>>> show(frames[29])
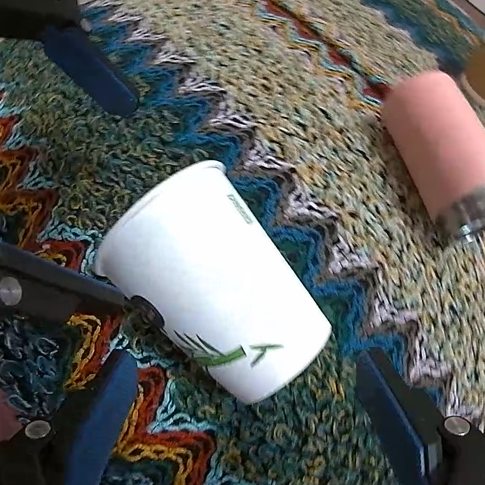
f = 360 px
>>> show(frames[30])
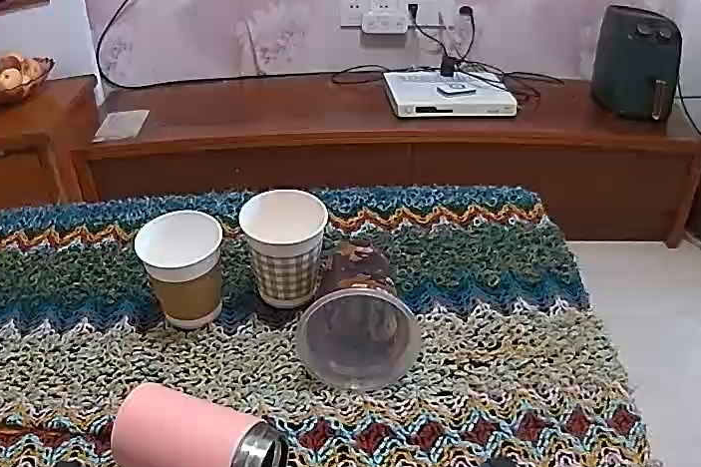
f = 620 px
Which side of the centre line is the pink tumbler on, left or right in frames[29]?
Right
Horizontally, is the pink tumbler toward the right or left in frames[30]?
Left
